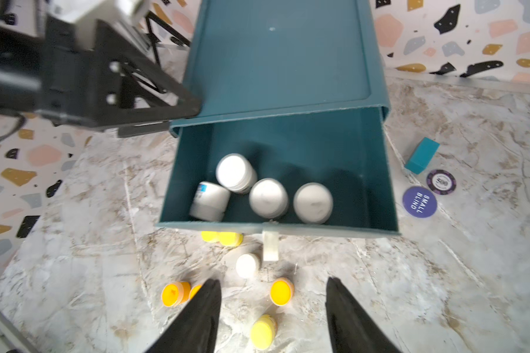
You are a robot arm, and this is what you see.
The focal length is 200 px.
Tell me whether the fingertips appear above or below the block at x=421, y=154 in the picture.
below

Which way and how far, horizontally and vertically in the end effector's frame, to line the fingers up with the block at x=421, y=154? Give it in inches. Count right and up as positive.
[+9.4, -1.1]

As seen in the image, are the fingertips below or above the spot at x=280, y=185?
below

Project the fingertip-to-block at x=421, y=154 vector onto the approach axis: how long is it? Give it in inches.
9.5

